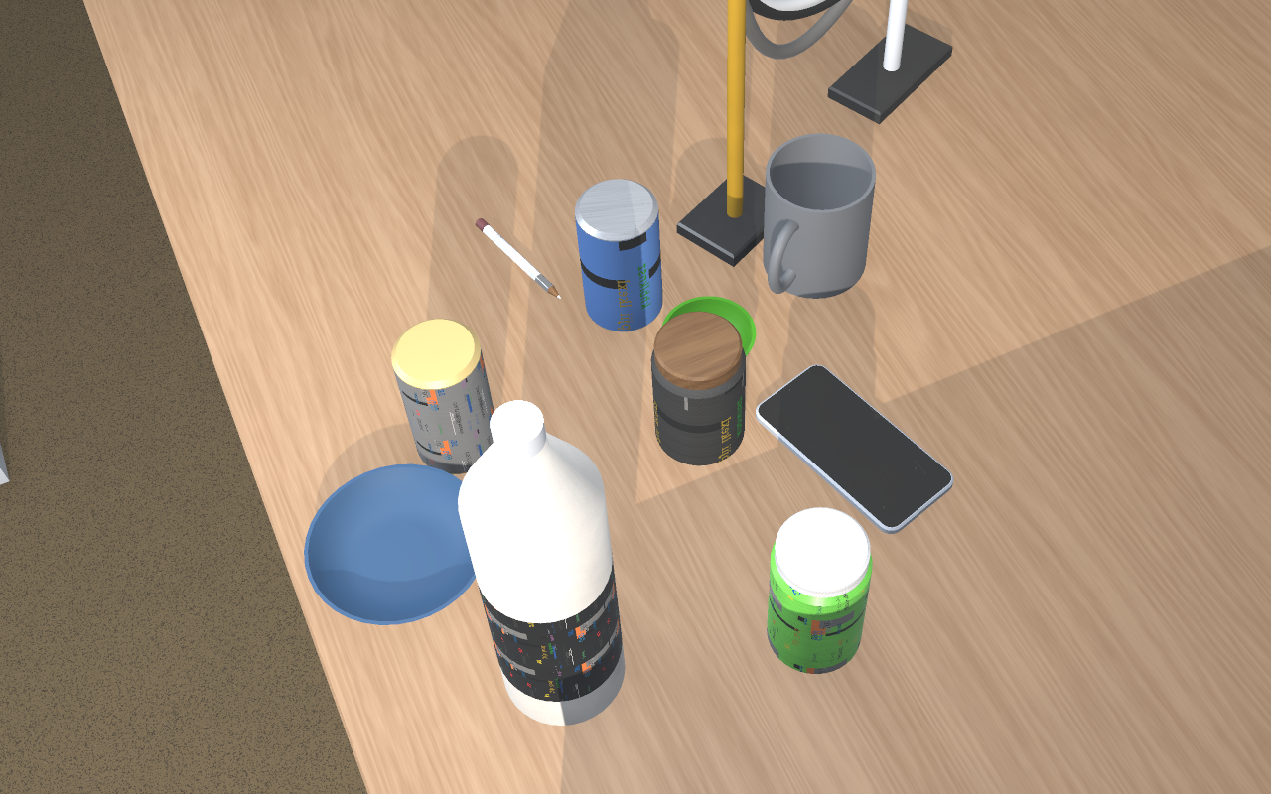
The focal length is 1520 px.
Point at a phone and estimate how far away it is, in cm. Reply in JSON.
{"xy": [854, 449], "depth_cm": 118.6}
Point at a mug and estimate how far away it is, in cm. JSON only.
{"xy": [814, 236], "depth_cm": 122.3}
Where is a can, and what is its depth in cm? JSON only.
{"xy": [620, 254], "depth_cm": 119.0}
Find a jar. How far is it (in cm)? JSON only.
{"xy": [818, 590], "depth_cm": 98.4}
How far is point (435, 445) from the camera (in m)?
1.163
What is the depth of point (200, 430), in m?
2.247
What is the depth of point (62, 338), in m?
2.362
